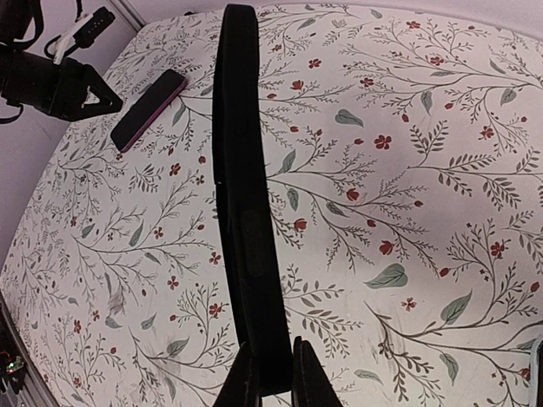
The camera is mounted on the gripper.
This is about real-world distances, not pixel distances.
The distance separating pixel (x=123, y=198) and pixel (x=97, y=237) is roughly 6.6 cm.
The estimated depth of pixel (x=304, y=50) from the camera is 34.6 cm.
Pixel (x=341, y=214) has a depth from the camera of 25.0 cm.
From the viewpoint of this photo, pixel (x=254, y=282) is 8.0 cm away.
